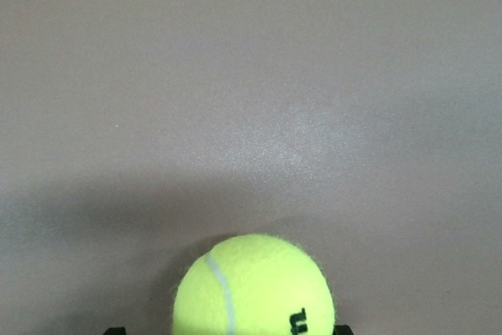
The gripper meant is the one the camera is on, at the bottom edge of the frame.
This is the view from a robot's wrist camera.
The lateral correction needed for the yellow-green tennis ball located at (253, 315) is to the right.
